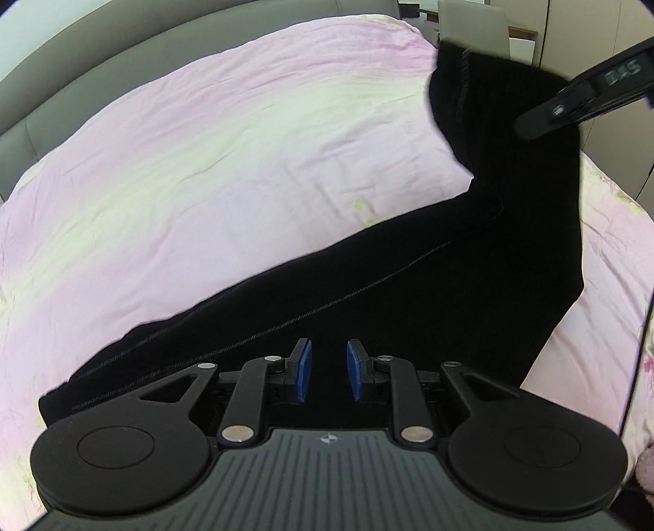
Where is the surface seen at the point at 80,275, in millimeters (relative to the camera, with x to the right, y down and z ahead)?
(-384, -3, 359)

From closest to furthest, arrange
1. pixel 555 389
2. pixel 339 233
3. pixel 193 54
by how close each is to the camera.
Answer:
1. pixel 555 389
2. pixel 339 233
3. pixel 193 54

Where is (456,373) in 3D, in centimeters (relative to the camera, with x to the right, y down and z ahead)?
(4.2, 3.1, 8.9)

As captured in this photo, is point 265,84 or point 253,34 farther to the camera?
point 253,34

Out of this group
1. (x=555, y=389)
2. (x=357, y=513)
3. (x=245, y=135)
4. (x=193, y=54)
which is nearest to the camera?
(x=357, y=513)

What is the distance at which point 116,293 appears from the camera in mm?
338

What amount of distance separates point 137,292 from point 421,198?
1.291 ft

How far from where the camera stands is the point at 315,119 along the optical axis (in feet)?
1.617

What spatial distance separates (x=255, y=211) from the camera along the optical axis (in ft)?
1.284

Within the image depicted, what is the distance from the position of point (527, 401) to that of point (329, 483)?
0.187 feet

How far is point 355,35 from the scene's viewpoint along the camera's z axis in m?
0.686

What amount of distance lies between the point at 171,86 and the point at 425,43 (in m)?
0.827

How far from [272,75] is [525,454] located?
0.754 metres

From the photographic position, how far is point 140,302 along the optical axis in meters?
0.329

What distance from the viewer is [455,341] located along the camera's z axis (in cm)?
24.9

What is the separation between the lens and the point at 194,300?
32.7 cm

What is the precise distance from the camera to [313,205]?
389mm

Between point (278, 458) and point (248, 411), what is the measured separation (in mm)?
20

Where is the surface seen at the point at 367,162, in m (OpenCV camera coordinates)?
(0.061, -0.170, 0.428)

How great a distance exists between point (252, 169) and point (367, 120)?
22.3 cm

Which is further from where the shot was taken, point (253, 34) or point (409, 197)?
point (253, 34)

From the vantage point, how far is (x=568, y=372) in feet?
0.805

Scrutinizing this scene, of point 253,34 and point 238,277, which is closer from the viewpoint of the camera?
point 238,277
